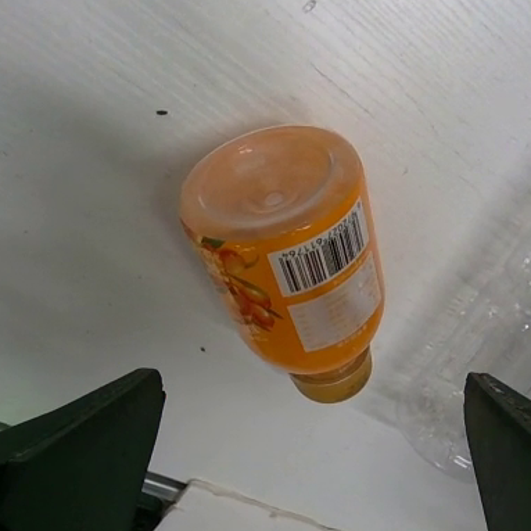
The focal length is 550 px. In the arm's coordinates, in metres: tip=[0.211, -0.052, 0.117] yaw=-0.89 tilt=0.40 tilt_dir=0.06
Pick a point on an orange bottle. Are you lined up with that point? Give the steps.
Orange bottle: pixel (276, 216)
Spot straight below the gripper: (285, 312)
Gap right in the image: about -0.001 m
Gap up in the image: about 0.033 m
Image right, in the arm's axes = (cos(yaw), sin(yaw)) = (cos(-0.89), sin(-0.89)) = (0.629, -0.777)
Image up, in the arm's axes = (-sin(yaw), cos(yaw)) = (0.777, 0.629)
Move = gap right * image right + gap up * image up = -0.001 * (0.629, -0.777) + 0.033 * (0.777, 0.629) = (0.025, 0.022) m
New position = tip + move = (0.211, -0.052) + (0.025, 0.022) = (0.236, -0.030) m
Distance to move = sqrt(0.025^2 + 0.022^2) = 0.033 m
Lined up (within 0.02 m)? 0.033 >= 0.02, so no
